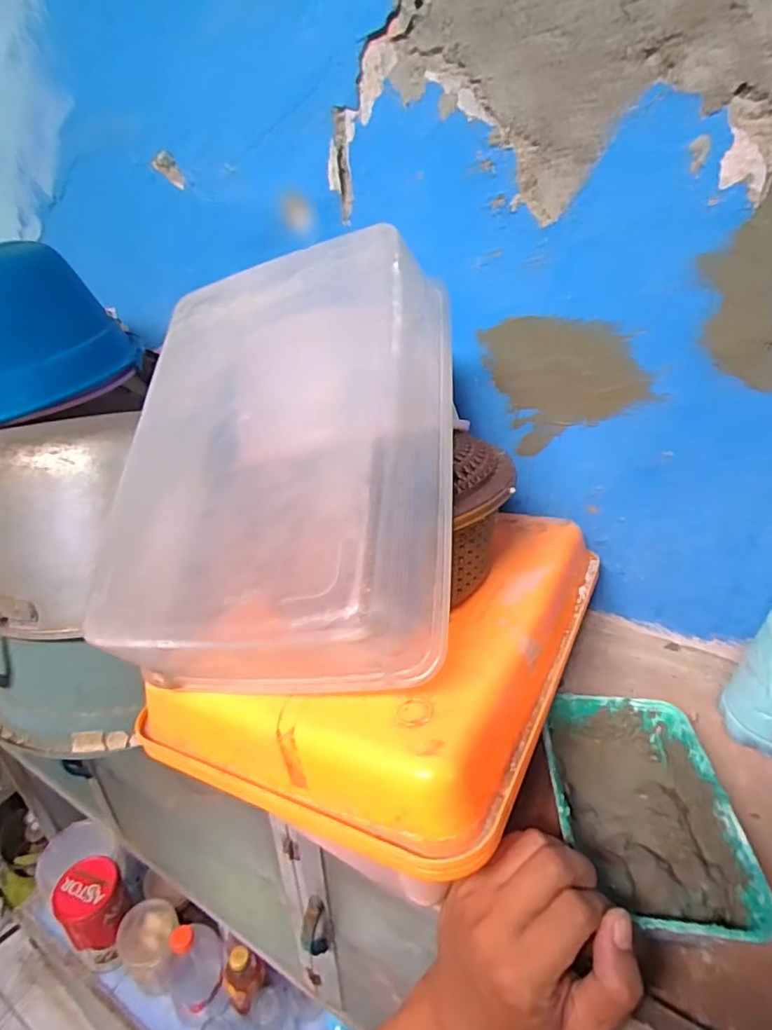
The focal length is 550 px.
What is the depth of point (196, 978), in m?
0.828
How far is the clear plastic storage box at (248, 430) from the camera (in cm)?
35.1
